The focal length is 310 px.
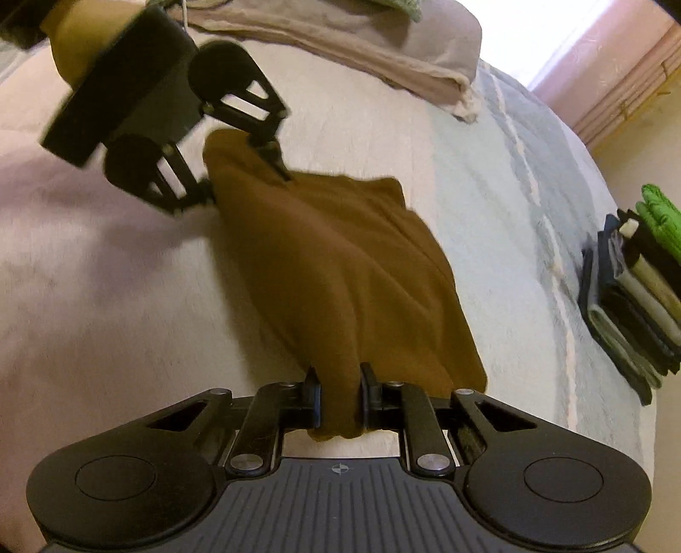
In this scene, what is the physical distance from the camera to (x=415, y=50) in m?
0.463

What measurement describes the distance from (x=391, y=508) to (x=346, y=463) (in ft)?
0.053

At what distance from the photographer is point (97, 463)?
4.5 centimetres

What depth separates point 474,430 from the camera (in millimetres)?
66

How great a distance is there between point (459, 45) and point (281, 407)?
705mm

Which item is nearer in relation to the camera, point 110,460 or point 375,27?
point 110,460

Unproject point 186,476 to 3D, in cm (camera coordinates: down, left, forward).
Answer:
(3.5, 2.8, 4.8)

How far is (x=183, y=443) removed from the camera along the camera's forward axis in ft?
0.190

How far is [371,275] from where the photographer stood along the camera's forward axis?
7.18 inches

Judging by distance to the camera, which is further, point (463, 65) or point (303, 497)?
point (463, 65)

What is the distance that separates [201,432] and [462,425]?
0.217 feet

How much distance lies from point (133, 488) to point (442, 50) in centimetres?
72.0

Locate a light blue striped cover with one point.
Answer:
[510,178]

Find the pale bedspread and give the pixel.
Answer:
(128, 298)

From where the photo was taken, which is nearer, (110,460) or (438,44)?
(110,460)

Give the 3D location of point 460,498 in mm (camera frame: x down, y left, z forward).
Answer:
(38, -24, 45)

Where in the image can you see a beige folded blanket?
[362, 47]

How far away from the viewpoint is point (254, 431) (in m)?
0.068

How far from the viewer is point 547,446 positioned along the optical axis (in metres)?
0.053

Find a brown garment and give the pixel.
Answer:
[340,264]

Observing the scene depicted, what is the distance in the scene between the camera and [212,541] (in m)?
0.036
